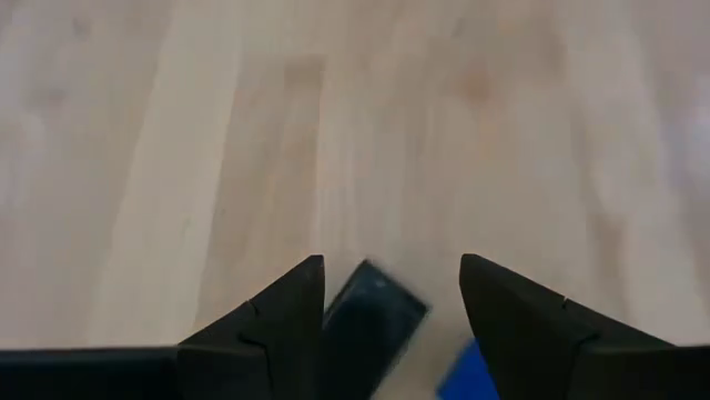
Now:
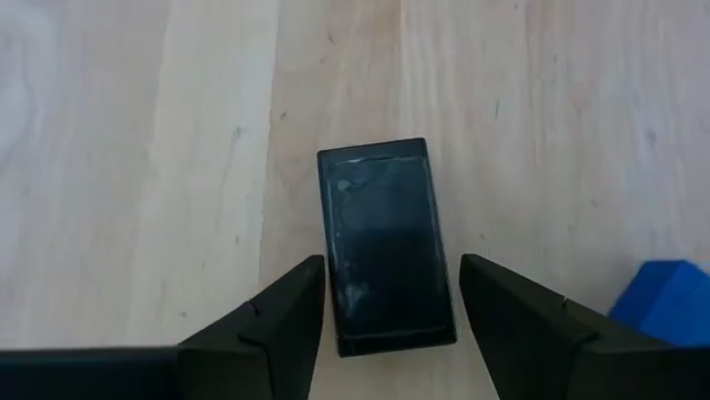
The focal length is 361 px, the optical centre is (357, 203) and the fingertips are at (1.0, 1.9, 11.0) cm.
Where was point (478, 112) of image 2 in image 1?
[369, 221]
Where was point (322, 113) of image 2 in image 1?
[254, 210]
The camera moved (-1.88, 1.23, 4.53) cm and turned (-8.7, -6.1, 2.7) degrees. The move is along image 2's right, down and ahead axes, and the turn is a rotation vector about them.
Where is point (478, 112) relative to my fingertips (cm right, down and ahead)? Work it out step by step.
Match in image 1: (369, 221)
Lens distortion: small
Without the rotation = (369, 221) rotated by (8.7, 6.1, -2.7) degrees = (407, 164)
Disparity in x = 407 - 478 = -71 px
Pixels from centre = 407 - 357 = 50 px
Depth = (focal length × move right - pixels from centre × move ahead) / disparity = (361 × (-1.88) - 50 × 4.53) / (-71) = (-678.68 - 226.5) / (-71) = -905.18 / (-71) = 12.7 cm
Right of the camera = (x - centre x) × depth / focal length = (478 - 357) × 12.7 / 361 = 4.3 cm
Down from the camera = (y - centre y) × depth / focal length = (112 - 203) × 12.7 / 361 = -3.2 cm
Offset = (right, down, depth) - fingertips = (4.3, -3.2, 12.7) - (1.0, 1.9, 11.0) = (3.3, -5.1, 1.7) cm
Between the fingers? no
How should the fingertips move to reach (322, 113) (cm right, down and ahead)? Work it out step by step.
Match in image 1: (254, 210)
Lens distortion: small
Without the rotation = (254, 210) rotated by (8.7, 6.1, -2.7) degrees = (293, 159)
Disparity in y = 159 - 113 = 46 px
Pixels from centre = 159 - 203 = -44 px
Depth = (focal length × move down - pixels from centre × move ahead) / disparity = (361 × 1.23 - (-44) × 4.53) / 46 = (444.03 - (-199.32)) / 46 = 643.35 / 46 = 14.0 cm
Right of the camera = (x - centre x) × depth / focal length = (322 - 357) × 14.0 / 361 = -1.4 cm
Down from the camera = (y - centre y) × depth / focal length = (113 - 203) × 14.0 / 361 = -3.5 cm
Offset = (right, down, depth) - fingertips = (-1.4, -3.5, 14.0) - (1.0, 1.9, 11.0) = (-2.4, -5.4, 3.0) cm
Between the fingers? no
